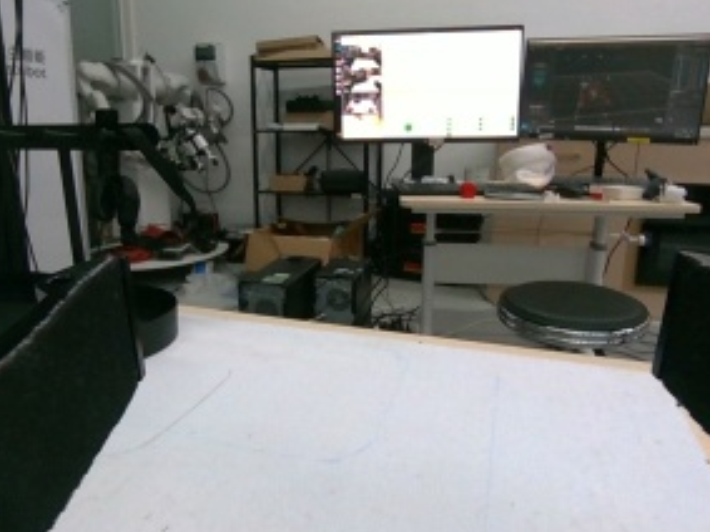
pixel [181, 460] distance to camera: 0.3 meters.
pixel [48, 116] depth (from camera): 2.3 meters.
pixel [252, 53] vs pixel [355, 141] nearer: Pixel [355, 141].
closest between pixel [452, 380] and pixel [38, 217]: Pixel [452, 380].
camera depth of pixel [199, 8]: 3.5 meters.
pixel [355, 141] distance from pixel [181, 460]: 1.6 meters.
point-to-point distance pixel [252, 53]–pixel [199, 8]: 0.5 meters.
